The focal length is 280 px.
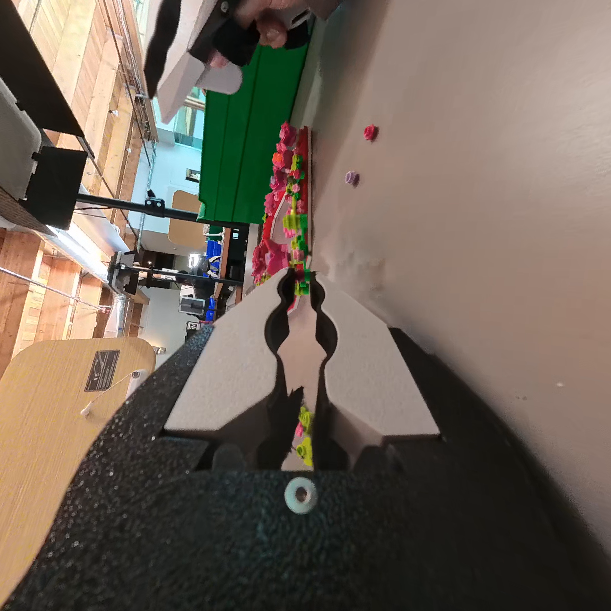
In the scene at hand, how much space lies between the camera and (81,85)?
15.751 ft

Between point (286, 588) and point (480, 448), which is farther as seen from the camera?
point (480, 448)

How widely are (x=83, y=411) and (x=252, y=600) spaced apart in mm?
522

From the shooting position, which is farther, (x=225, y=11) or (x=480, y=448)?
(x=225, y=11)

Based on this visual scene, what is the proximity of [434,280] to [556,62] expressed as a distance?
6.1 cm

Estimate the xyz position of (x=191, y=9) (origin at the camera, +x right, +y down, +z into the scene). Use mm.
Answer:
(-77, -200, 184)

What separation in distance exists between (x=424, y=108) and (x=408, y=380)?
0.110 meters

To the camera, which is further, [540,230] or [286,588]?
[540,230]

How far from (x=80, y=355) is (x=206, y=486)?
1.851 ft

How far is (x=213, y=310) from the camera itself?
374.6 centimetres

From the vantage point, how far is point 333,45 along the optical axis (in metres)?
0.230

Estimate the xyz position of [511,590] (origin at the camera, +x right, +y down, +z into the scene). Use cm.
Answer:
(2.9, 4.1, 4.1)

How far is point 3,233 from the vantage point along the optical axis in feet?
11.551

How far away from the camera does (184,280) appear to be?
10.085 ft

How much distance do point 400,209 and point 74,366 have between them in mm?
570

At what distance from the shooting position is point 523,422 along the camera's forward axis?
2.69 inches

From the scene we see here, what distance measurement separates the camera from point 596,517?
0.055m

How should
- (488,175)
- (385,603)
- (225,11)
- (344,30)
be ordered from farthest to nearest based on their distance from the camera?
(344,30) → (225,11) → (488,175) → (385,603)

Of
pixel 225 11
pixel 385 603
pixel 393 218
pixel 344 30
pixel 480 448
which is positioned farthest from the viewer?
pixel 344 30

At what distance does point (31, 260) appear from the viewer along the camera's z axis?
3623mm

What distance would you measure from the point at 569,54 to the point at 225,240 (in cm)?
176.3

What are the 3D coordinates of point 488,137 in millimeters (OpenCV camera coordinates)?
(55, -51, 86)

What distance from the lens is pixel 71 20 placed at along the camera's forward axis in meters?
4.228
